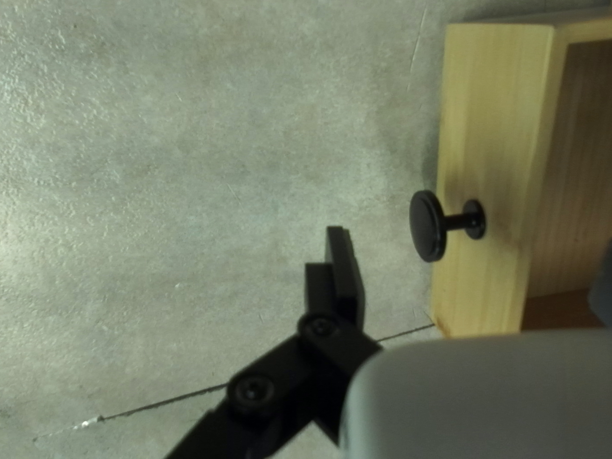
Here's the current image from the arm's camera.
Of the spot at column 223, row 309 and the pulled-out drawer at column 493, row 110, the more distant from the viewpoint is the spot at column 223, row 309.
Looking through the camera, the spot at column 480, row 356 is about 7.9 cm away.
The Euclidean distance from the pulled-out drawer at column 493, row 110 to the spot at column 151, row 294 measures 17.8 cm.
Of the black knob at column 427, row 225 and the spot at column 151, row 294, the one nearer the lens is the black knob at column 427, row 225.
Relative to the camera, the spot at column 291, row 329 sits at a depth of 25.7 cm.
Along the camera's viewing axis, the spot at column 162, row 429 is 26.8 cm out.
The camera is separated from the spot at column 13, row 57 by 17.6 cm.
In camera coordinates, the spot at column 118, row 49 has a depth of 18.3 cm.
